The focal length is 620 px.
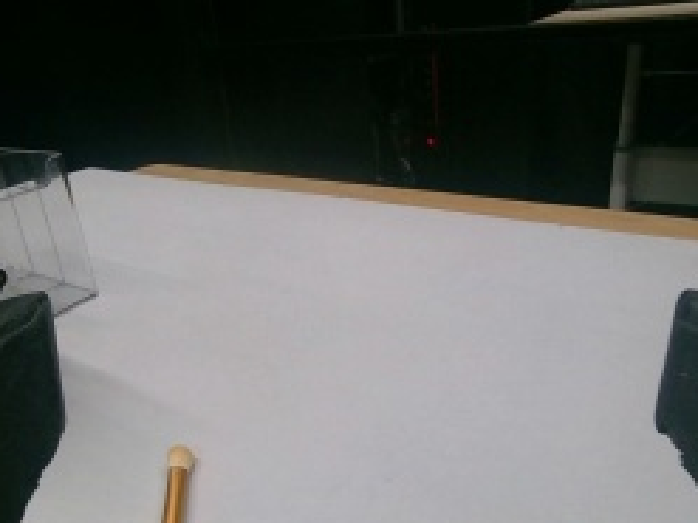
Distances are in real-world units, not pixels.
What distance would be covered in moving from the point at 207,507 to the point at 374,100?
167.3 cm

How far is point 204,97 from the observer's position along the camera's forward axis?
5.491 ft

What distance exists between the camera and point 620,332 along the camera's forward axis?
13.13 inches

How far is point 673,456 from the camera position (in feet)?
0.811

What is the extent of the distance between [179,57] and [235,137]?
0.285 meters

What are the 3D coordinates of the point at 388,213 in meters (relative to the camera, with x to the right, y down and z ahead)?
(0.033, -0.041, 0.533)

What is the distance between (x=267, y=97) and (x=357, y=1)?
0.363 m

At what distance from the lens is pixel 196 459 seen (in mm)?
260

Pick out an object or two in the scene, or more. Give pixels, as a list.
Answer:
- clear plastic organizer box [7,221]

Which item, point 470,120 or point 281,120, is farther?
point 470,120

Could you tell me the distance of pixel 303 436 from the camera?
269 millimetres

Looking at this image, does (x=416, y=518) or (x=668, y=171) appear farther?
(x=668, y=171)

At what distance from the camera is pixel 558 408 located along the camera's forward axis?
27.8 cm

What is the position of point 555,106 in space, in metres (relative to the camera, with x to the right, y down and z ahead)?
(0.619, -0.470, 1.916)

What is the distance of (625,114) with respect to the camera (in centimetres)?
160.8

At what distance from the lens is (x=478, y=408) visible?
0.282 metres

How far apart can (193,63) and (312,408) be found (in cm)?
153.1

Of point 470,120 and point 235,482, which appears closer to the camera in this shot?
point 235,482
